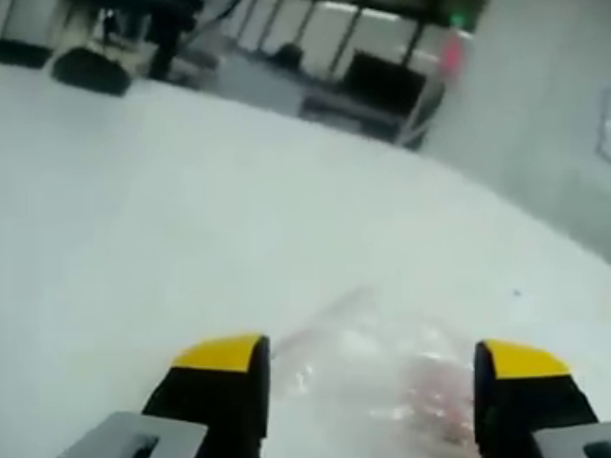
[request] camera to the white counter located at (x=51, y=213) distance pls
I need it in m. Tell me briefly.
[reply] Estimated at 0.151 metres.
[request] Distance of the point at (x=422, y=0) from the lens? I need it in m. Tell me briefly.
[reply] 3.040 metres or so.
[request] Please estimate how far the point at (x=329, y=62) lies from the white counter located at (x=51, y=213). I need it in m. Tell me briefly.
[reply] They're about 4.190 metres apart.
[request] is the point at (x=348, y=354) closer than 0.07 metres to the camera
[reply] nope
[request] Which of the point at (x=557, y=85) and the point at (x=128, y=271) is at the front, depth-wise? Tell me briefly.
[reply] The point at (x=128, y=271) is closest.
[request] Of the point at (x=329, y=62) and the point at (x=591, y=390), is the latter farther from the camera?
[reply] nope
